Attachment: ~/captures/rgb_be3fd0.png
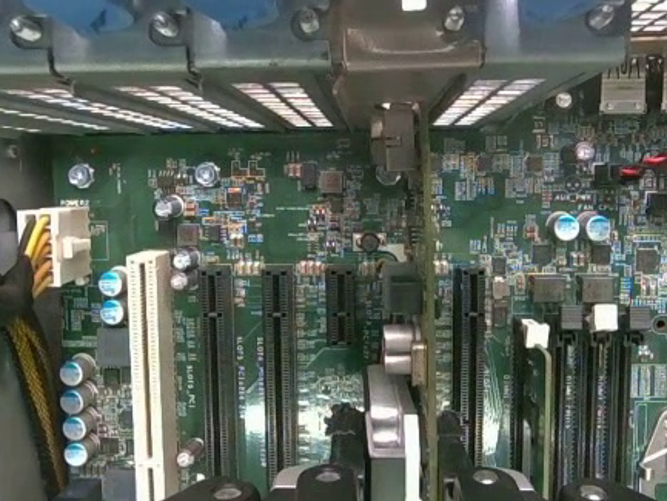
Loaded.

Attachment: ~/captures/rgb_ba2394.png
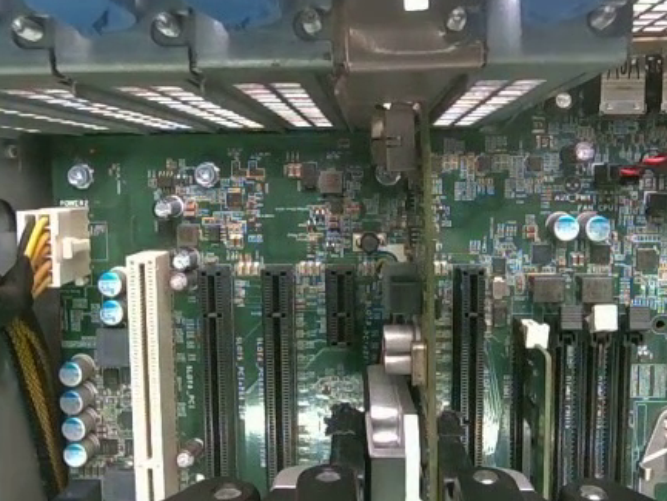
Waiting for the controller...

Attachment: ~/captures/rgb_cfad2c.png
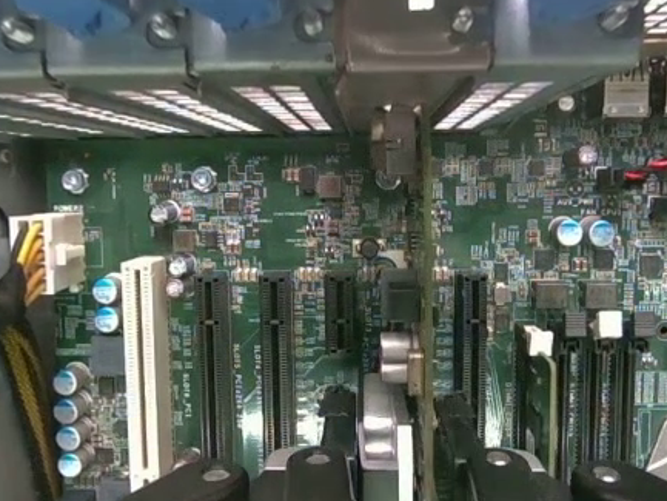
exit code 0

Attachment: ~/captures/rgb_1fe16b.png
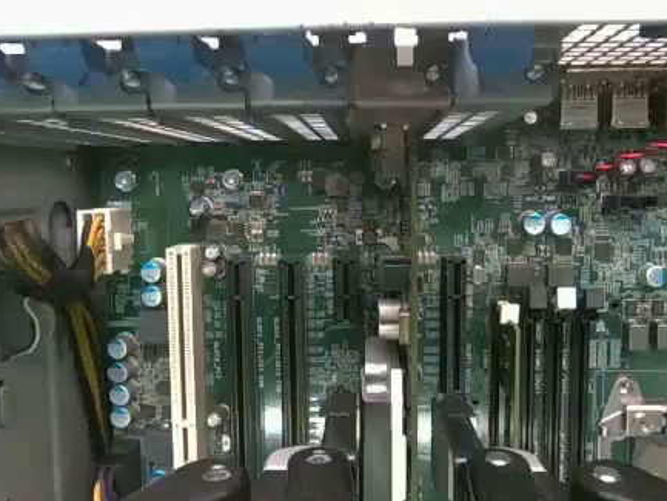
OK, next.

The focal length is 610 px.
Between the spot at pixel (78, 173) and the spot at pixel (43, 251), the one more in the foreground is the spot at pixel (43, 251).
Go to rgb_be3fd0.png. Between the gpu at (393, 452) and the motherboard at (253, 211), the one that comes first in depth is the gpu.
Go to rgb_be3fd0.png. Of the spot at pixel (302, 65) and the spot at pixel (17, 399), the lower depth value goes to the spot at pixel (302, 65).
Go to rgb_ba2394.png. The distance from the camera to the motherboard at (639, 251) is 192 millimeters.
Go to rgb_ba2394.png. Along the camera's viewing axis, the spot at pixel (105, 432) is 210 millimeters out.
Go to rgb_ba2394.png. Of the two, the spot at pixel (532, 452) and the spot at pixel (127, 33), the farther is the spot at pixel (532, 452).
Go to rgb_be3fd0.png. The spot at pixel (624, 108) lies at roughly 173 millimeters from the camera.
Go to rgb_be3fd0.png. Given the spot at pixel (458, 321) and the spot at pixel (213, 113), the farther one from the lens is the spot at pixel (458, 321).
